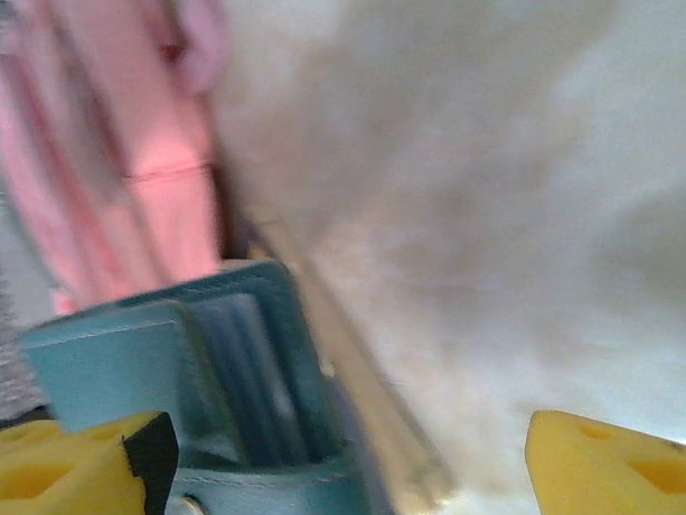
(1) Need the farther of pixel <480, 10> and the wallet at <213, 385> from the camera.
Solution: pixel <480, 10>
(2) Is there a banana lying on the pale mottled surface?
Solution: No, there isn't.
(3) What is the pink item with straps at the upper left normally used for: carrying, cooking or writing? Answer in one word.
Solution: Carrying
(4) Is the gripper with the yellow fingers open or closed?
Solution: It is open.
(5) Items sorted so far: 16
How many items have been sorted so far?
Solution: So far, 16 items have been sorted.
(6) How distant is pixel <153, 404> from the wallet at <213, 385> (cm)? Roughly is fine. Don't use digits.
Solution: two centimetres
